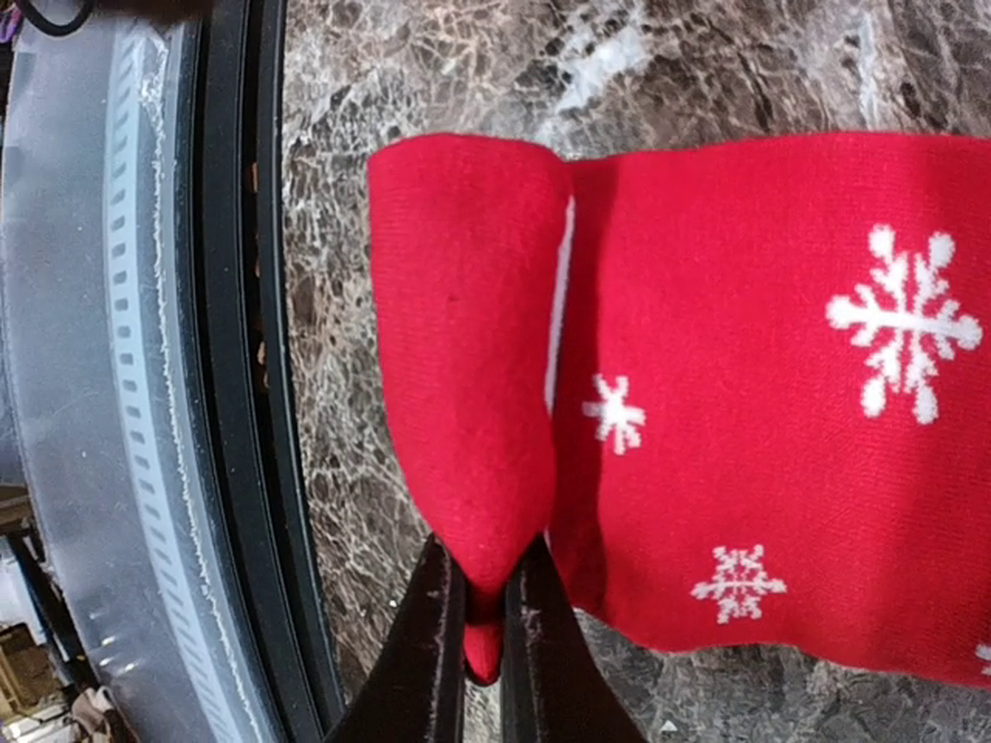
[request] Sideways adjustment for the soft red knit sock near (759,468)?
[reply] 0.037 meters right, more or less.
